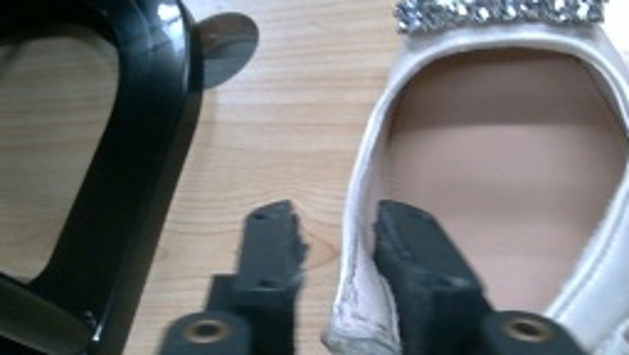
| distant one of the surface at [284, 129], the surface at [452, 200] | The surface at [284, 129] |
| camera-nearest of the surface at [336, 245] and the surface at [154, 114] | The surface at [336, 245] |
| closer to camera (the surface at [141, 6] vs the surface at [235, 188]) | The surface at [235, 188] |
| viewer distance to the surface at [178, 183] | 8.7 inches |
